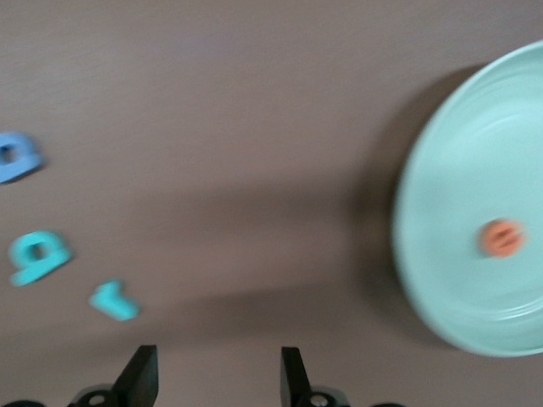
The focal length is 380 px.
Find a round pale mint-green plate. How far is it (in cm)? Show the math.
Pixel: (483, 165)
Edge pixels: (475, 74), (475, 352)
Size in the image = 352 - 74 = 278 px
Real size ≈ 17.3 cm
Distance from the camera = focal length · real size / size in the image = 380 · 17.3 / 278 = 23.6 cm
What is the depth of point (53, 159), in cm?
21.6
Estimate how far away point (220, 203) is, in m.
0.234
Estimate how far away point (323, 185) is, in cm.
23.9
